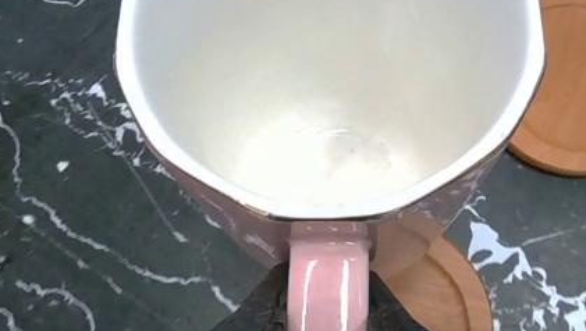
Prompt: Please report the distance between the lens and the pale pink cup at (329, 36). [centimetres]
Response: 16.1 cm

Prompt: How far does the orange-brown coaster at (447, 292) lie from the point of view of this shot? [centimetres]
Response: 24.1 cm

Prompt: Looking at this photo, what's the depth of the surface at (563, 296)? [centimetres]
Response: 24.4 cm

